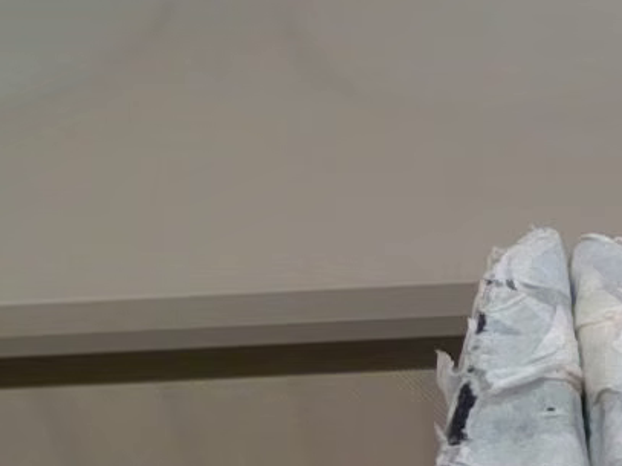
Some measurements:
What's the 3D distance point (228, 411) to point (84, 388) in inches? approximately 1.9 inches
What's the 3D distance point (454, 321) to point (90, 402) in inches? approximately 5.1 inches
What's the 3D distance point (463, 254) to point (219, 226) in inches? approximately 3.4 inches
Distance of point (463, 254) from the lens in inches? approximately 12.9 inches
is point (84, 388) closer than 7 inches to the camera no
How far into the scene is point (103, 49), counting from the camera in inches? approximately 18.5 inches
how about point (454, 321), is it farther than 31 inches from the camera no
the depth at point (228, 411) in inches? approximately 14.1 inches
